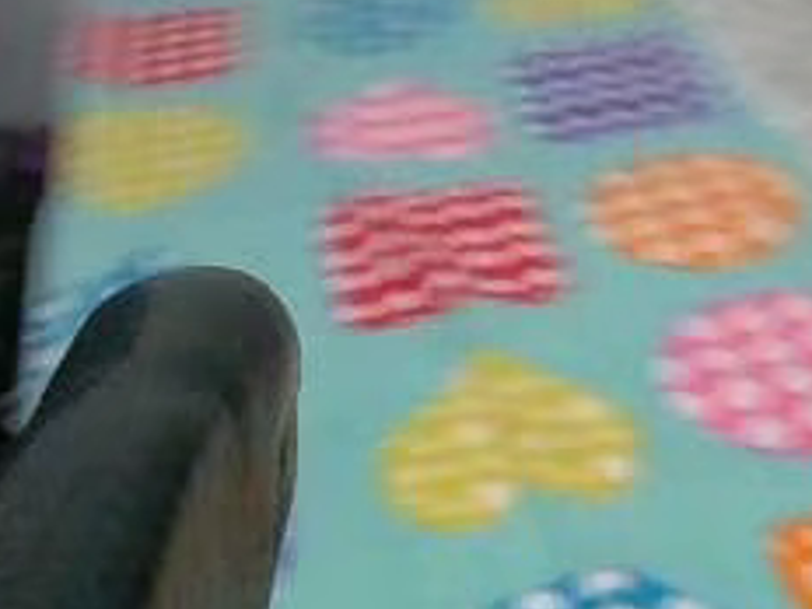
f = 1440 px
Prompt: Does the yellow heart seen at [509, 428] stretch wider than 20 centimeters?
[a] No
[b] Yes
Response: [a] No

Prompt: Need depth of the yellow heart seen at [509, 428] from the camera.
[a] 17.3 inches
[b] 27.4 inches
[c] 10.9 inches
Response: [b] 27.4 inches

